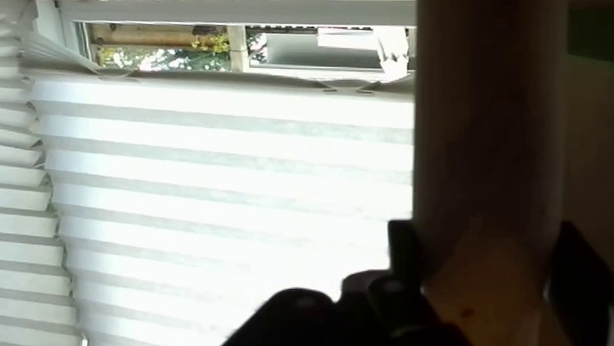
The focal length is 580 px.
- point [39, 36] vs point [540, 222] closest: point [540, 222]
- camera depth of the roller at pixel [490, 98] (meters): 0.139
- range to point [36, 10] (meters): 0.883
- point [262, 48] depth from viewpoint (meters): 0.797
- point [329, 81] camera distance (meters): 0.711
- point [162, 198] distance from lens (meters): 0.881
